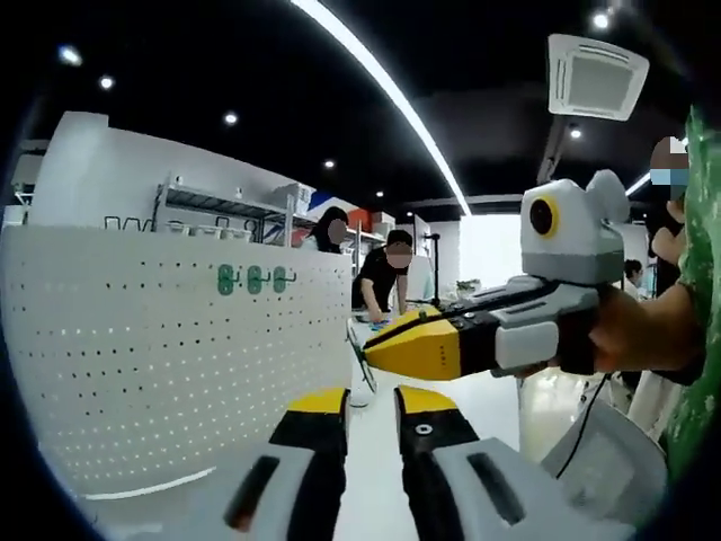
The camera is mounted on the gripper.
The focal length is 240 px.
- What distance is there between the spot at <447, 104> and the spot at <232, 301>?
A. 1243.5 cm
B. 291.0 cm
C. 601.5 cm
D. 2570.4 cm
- B
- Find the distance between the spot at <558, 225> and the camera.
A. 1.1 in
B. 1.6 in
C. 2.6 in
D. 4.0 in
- D
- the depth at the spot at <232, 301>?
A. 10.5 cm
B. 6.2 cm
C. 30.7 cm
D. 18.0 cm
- C
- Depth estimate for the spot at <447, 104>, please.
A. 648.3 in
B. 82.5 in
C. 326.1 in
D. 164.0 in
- B
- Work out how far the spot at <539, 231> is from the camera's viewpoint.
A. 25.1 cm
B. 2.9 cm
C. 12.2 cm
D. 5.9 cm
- C
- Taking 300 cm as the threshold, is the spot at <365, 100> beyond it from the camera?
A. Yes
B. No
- B
